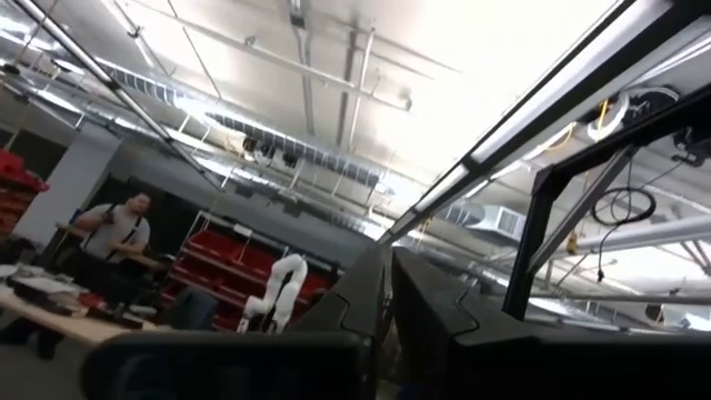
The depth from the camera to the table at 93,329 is 2050 mm.
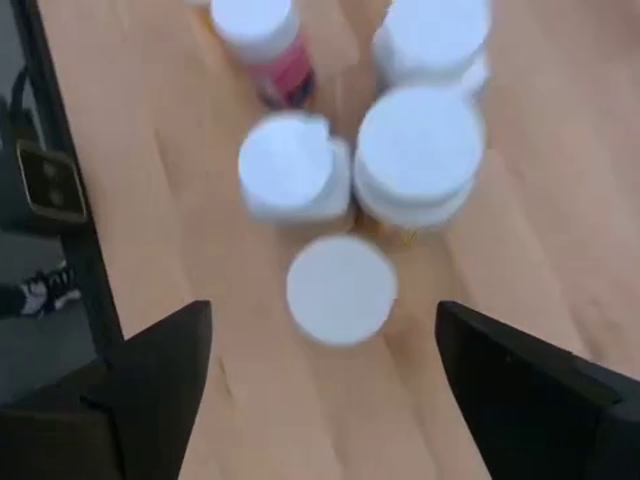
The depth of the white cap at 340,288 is 179 mm.
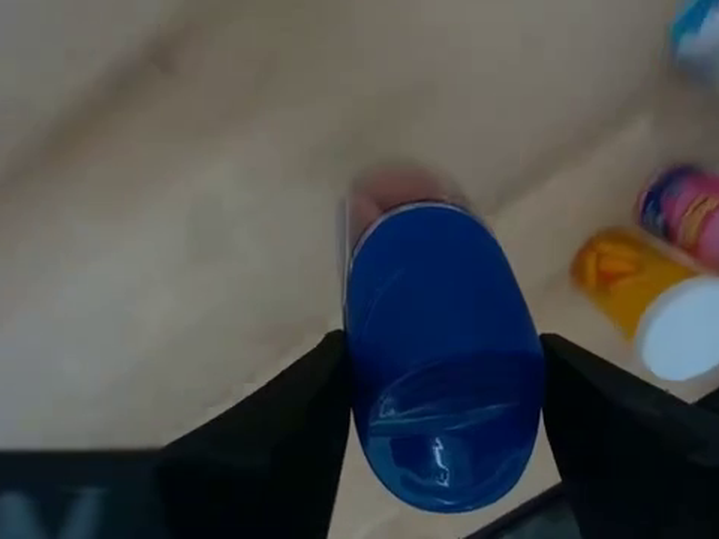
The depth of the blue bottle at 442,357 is 86 mm.
